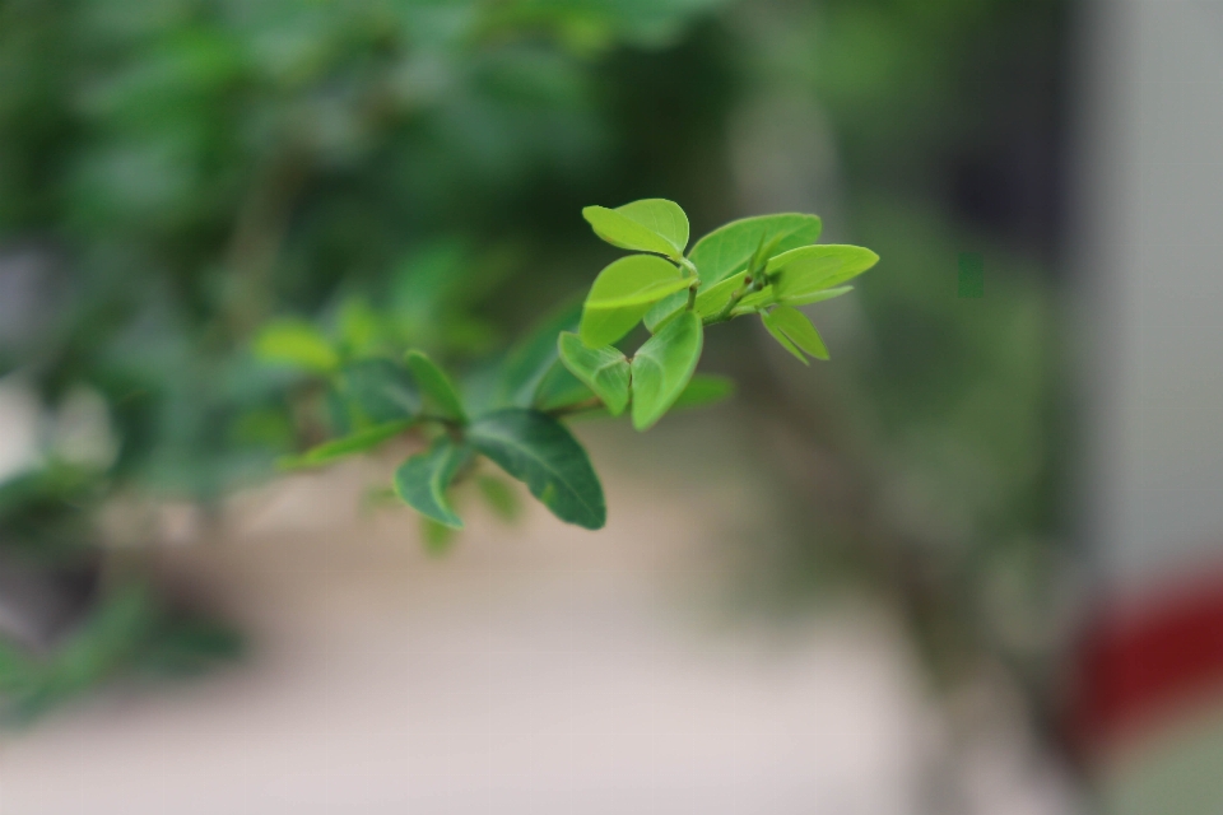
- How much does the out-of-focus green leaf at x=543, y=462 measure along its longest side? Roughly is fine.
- 0.03 m
